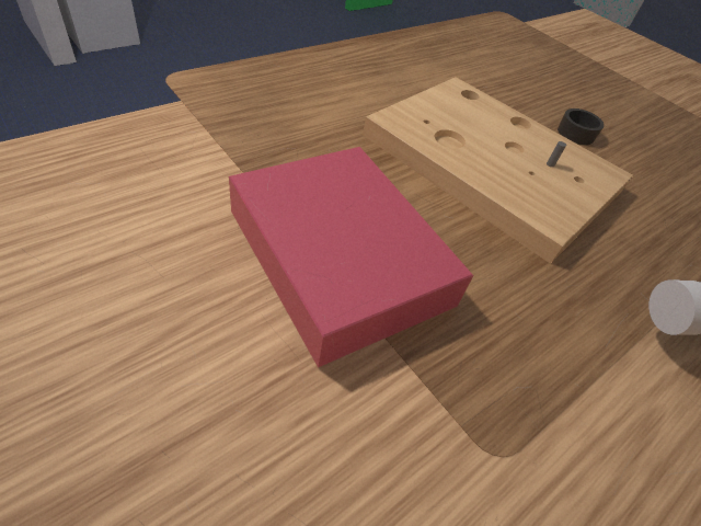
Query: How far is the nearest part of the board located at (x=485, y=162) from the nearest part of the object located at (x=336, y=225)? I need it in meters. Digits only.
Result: 0.047
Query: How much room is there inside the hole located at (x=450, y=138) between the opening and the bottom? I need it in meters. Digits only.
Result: 0.006
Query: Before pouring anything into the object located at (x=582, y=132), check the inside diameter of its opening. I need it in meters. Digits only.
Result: 0.028
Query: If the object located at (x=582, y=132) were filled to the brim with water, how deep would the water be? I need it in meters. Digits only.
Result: 0.012
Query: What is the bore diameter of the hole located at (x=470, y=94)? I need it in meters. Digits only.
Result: 0.016
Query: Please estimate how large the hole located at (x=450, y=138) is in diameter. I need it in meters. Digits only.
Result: 0.025
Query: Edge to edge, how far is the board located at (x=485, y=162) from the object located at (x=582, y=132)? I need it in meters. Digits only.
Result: 0.030
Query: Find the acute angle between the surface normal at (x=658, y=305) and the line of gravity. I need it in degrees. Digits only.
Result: 90
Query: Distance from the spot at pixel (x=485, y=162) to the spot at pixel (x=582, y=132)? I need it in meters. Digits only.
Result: 0.124
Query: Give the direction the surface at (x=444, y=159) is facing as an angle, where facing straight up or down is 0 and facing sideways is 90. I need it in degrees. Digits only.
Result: 1
